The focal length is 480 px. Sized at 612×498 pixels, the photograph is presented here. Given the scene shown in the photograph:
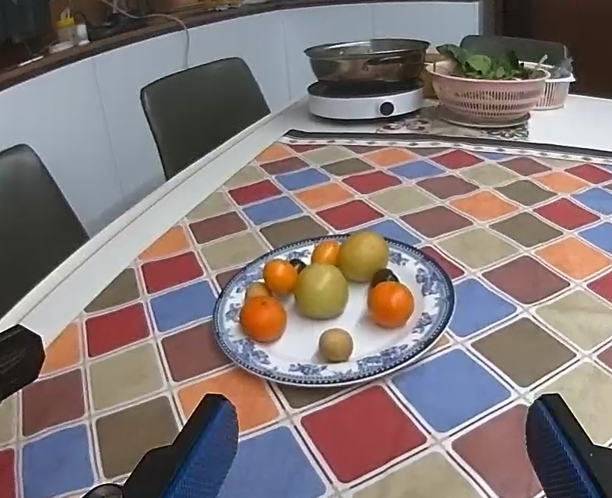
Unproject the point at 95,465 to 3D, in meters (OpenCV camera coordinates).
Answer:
(-0.165, 0.158, 0.312)

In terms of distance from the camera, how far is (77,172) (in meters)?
1.164

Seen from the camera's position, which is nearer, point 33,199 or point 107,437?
point 107,437

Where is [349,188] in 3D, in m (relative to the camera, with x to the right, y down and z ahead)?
(0.060, -0.084, 0.668)

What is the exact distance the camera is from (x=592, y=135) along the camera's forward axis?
31.43 inches

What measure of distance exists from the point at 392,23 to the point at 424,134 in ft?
4.308

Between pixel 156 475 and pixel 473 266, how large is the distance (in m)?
0.433

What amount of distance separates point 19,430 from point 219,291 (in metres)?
0.246

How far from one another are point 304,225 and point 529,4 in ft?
7.031

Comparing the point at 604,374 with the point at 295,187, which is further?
the point at 295,187

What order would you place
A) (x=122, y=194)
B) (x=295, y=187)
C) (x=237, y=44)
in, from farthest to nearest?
(x=237, y=44), (x=122, y=194), (x=295, y=187)

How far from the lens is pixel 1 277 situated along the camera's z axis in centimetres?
81.0

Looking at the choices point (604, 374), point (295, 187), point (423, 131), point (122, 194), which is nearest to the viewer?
point (604, 374)

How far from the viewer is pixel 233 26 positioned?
1713mm

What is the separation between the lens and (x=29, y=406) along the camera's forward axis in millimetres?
370

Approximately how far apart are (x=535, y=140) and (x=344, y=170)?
36.2 centimetres

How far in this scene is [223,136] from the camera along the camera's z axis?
1.123 meters

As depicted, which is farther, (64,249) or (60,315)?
(64,249)

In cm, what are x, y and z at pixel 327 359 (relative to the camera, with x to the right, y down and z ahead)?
(1.6, 8.8, 37.6)

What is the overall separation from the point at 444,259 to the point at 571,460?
0.415 metres

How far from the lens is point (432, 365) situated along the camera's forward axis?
35.9 centimetres

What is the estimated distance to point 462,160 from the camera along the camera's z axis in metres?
0.719

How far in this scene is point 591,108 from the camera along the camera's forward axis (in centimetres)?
96.4
